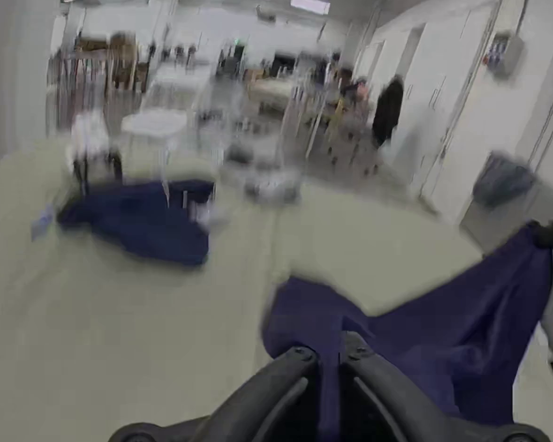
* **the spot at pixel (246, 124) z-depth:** 3.64m
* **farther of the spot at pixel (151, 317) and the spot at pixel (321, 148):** the spot at pixel (321, 148)
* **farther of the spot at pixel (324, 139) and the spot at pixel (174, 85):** the spot at pixel (324, 139)
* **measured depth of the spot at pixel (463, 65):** 2.00m
